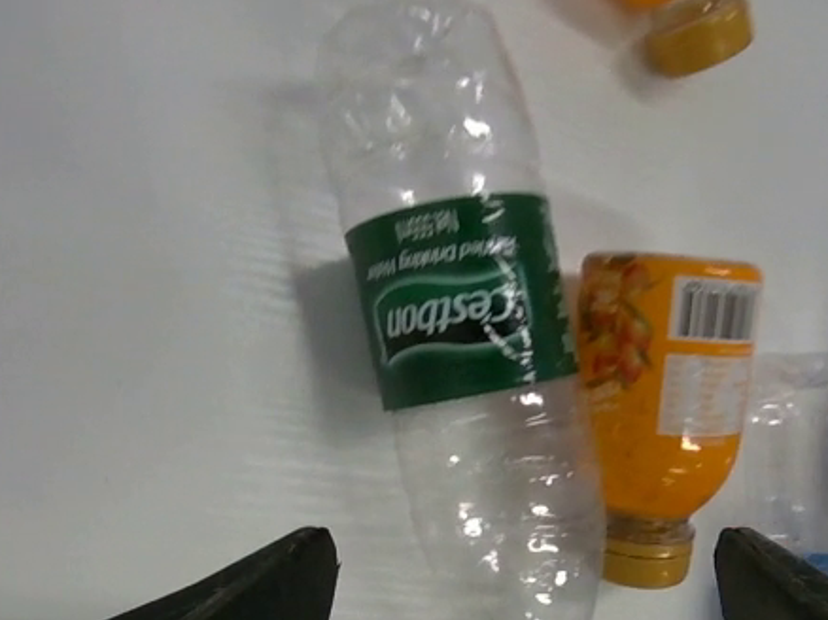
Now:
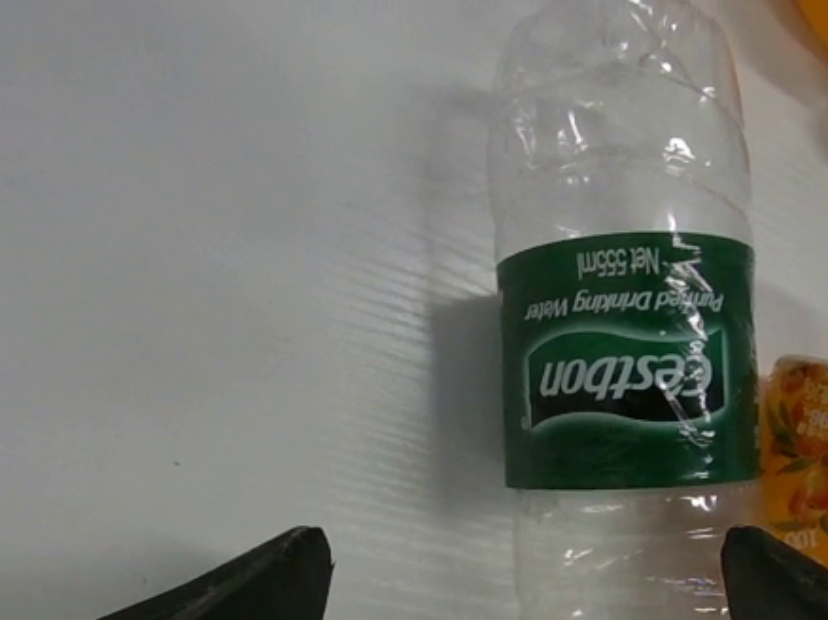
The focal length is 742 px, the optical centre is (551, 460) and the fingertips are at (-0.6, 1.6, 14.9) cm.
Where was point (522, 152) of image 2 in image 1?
[351, 136]
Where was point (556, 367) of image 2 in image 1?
[395, 313]
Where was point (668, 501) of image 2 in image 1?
[505, 401]
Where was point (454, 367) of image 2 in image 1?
[323, 323]
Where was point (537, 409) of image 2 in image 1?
[389, 347]
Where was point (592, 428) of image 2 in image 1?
[431, 349]
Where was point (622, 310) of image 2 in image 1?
[436, 263]
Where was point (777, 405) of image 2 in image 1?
[577, 296]
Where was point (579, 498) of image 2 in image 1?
[436, 410]
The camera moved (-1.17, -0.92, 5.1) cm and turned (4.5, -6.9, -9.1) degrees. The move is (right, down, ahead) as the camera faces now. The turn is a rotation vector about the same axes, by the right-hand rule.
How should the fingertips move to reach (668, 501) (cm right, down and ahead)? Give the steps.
Match in image 1: (505, 401)
Lens distortion: small
Without the rotation = (505, 401) rotated by (-4.5, 6.9, 9.1) degrees = (599, 460)
Disparity in x = 599 - 668 = -69 px
Pixels from centre = 599 - 551 = 48 px
Depth = (focal length · move right - pixels from centre · move ahead) / disparity = (742 · (-1.17) - 48 · 5.1) / (-69) = (-868.14 - 244.8) / (-69) = -1112.94 / (-69) = 16.1 cm
Right of the camera = (x - centre x) · depth / focal length = (668 - 551) · 16.1 / 742 = 2.5 cm
Down from the camera = (y - centre y) · depth / focal length = (501 - 460) · 16.1 / 742 = 0.9 cm
From the fingertips = (right, down, depth) - fingertips = (2.5, 0.9, 16.1) - (-0.6, 1.6, 14.9) = (3.1, -0.7, 1.2) cm
If I closed now, would that point be between the fingertips? maybe
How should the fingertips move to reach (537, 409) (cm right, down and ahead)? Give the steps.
Match in image 1: (389, 347)
Lens distortion: small
Without the rotation = (389, 347) rotated by (-4.5, 6.9, 9.1) degrees = (496, 391)
Disparity in x = 496 - 537 = -41 px
Pixels from centre = 496 - 551 = -55 px
Depth = (focal length · move right - pixels from centre · move ahead) / disparity = (742 · (-1.17) - (-55) · 5.1) / (-41) = (-868.14 - (-280.5)) / (-41) = -587.64 / (-41) = 14.3 cm
Right of the camera = (x - centre x) · depth / focal length = (537 - 551) · 14.3 / 742 = -0.3 cm
Down from the camera = (y - centre y) · depth / focal length = (409 - 460) · 14.3 / 742 = -1.0 cm
From the fingertips = (right, down, depth) - fingertips = (-0.3, -1.0, 14.3) - (-0.6, 1.6, 14.9) = (0.3, -2.6, -0.6) cm
If I closed now, would that point be between the fingertips? no
